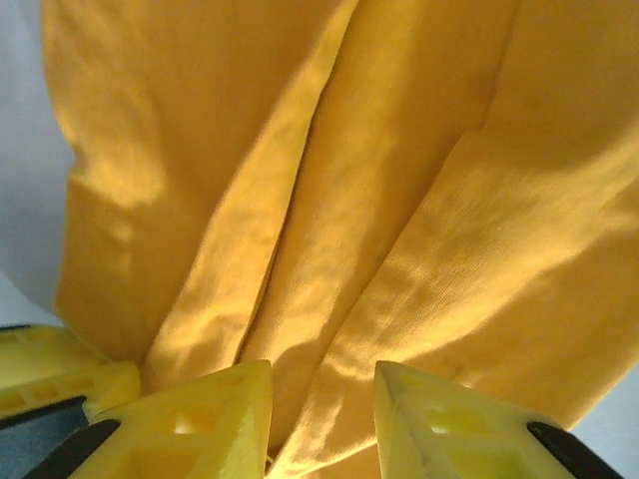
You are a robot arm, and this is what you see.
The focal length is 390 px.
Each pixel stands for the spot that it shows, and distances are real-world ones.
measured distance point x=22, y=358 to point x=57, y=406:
5 centimeters.
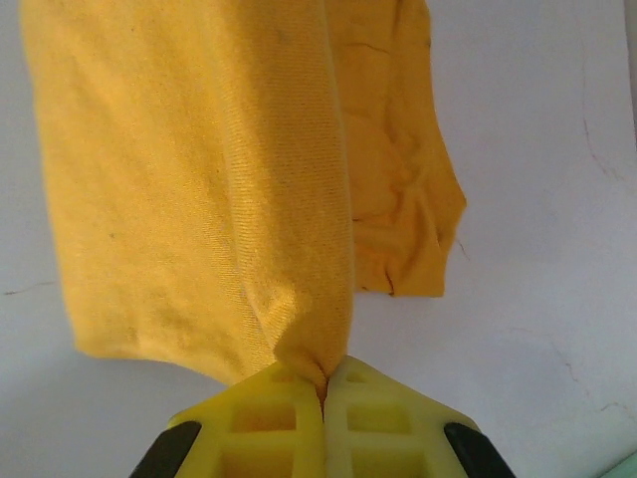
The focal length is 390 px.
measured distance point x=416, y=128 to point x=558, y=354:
24 centimeters.
